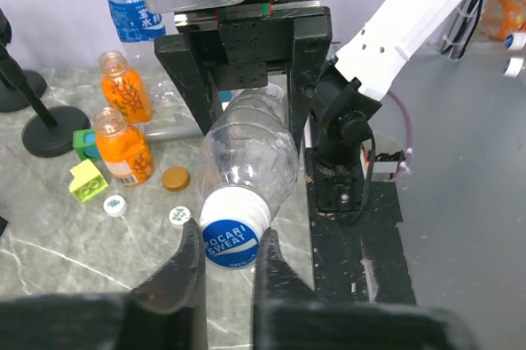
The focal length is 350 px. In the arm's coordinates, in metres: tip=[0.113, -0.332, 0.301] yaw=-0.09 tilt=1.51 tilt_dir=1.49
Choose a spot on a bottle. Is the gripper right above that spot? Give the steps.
Bottle: pixel (248, 161)
Spot straight below the gripper: (240, 235)
Offset right in the picture ≈ 0.002 m
Offset up in the picture ≈ 0.039 m
Picture right, in the arm's axes = (cos(yaw), sin(yaw)) = (cos(-0.09), sin(-0.09)) = (0.996, -0.090)
Picture up, in the arm's axes = (-sin(yaw), cos(yaw)) = (0.090, 0.996)
Move = offset right × picture right + offset up × picture up = 0.002 × (0.996, -0.090) + 0.039 × (0.090, 0.996) = (0.006, 0.039) m
New position = tip + move = (0.113, -0.332) + (0.006, 0.039) = (0.119, -0.293) m
Length of the move = √(0.006² + 0.039²) = 0.039 m
Lined up (within 0.02 m)? 0.039 ≥ 0.02, so no
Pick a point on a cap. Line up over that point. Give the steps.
Cap: pixel (114, 205)
Spot straight below the gripper: (240, 235)
Offset right in the picture ≈ -0.212 m
Offset up in the picture ≈ 0.199 m
Picture right, in the arm's axes = (cos(yaw), sin(yaw)) = (cos(-0.09), sin(-0.09)) = (0.996, -0.090)
Picture up, in the arm's axes = (-sin(yaw), cos(yaw)) = (0.090, 0.996)
Move = offset right × picture right + offset up × picture up = -0.212 × (0.996, -0.090) + 0.199 × (0.090, 0.996) = (-0.193, 0.217) m
New position = tip + move = (0.113, -0.332) + (-0.193, 0.217) = (-0.080, -0.115) m
Length of the move = √((-0.193)² + 0.217²) = 0.290 m
Lined up already (within 0.02 m)? 0.290 ≥ 0.02, so no
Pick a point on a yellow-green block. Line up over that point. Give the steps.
Yellow-green block: pixel (89, 182)
Spot straight below the gripper: (240, 235)
Offset right in the picture ≈ -0.252 m
Offset up in the picture ≈ 0.228 m
Picture right, in the arm's axes = (cos(yaw), sin(yaw)) = (cos(-0.09), sin(-0.09)) = (0.996, -0.090)
Picture up, in the arm's axes = (-sin(yaw), cos(yaw)) = (0.090, 0.996)
Move = offset right × picture right + offset up × picture up = -0.252 × (0.996, -0.090) + 0.228 × (0.090, 0.996) = (-0.230, 0.250) m
New position = tip + move = (0.113, -0.332) + (-0.230, 0.250) = (-0.117, -0.082) m
Length of the move = √((-0.230)² + 0.250²) = 0.340 m
Lined up already (within 0.02 m)? 0.340 ≥ 0.02, so no
